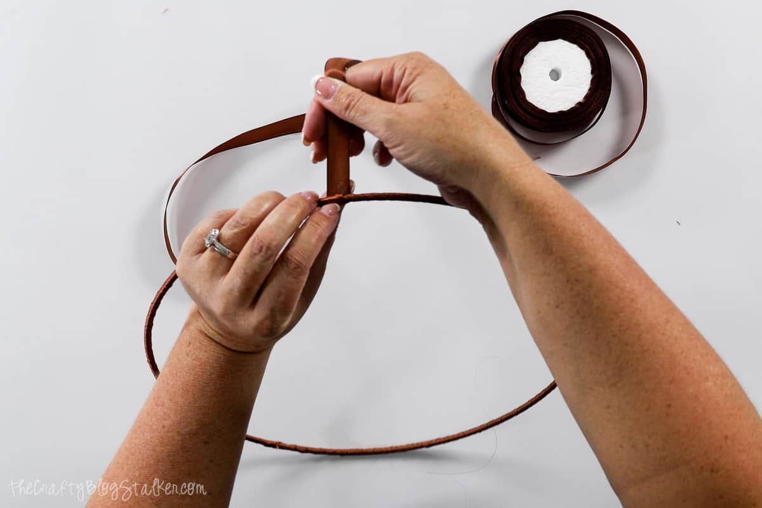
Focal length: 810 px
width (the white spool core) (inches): 2.0
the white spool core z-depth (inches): 23.5
